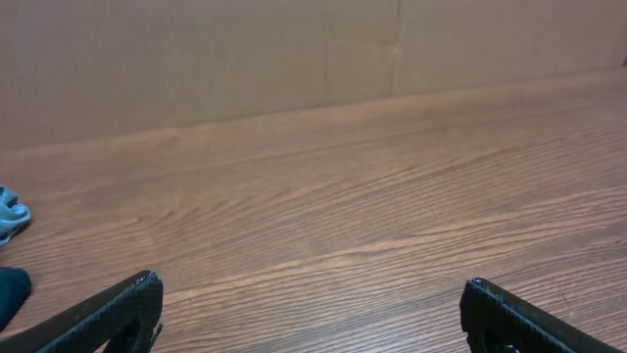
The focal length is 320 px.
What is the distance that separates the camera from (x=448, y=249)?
323mm

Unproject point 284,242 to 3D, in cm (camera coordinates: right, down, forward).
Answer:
(-3.2, 6.9, 33.7)

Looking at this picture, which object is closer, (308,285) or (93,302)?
(93,302)

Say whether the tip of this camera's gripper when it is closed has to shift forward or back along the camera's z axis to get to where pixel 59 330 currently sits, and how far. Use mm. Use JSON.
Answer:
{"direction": "back", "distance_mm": 36}

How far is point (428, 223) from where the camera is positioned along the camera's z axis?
13.99 inches

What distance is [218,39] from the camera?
20.87 inches

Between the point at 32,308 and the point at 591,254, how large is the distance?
525mm

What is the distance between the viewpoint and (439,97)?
0.670 metres

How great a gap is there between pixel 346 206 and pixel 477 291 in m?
0.296

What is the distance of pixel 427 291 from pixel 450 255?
0.176 feet

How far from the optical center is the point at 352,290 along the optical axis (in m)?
0.285

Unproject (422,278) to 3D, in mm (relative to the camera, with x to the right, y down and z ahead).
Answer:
(100, 94, 294)

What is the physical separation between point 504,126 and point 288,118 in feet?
1.256

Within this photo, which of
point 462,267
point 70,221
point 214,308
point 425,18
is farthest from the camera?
point 425,18

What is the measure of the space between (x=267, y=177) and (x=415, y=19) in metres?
0.437

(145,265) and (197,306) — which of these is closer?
(197,306)

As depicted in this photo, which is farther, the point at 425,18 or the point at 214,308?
the point at 425,18

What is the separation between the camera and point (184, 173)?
45.3 cm

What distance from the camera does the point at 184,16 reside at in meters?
0.498

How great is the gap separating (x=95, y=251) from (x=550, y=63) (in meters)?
0.966

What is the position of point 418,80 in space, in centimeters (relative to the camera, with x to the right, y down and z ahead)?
(22.3, -20.6, 68.0)

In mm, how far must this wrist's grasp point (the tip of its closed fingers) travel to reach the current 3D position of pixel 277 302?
200

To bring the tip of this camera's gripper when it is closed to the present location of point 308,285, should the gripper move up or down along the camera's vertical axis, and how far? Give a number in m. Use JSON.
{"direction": "down", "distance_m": 0.066}

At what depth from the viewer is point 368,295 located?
28.1 centimetres

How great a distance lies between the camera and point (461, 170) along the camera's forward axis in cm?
44.1

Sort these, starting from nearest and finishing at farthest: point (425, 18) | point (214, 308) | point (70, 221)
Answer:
point (214, 308)
point (70, 221)
point (425, 18)

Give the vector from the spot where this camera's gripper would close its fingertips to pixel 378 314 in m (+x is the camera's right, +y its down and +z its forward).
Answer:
(0.055, 0.081, 0.170)
